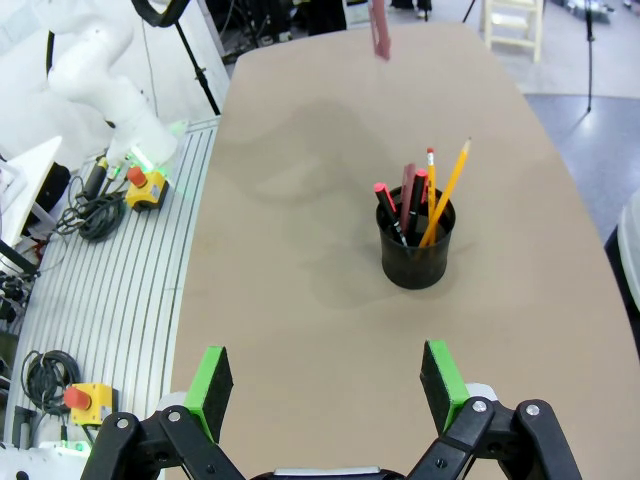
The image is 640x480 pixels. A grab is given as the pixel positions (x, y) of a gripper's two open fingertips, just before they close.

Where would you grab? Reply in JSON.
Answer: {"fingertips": [[389, 188], [468, 203]]}

